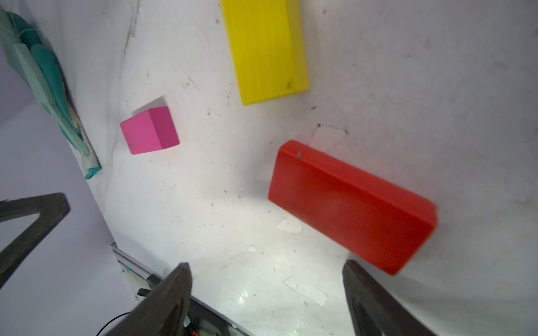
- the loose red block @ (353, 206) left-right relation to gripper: right
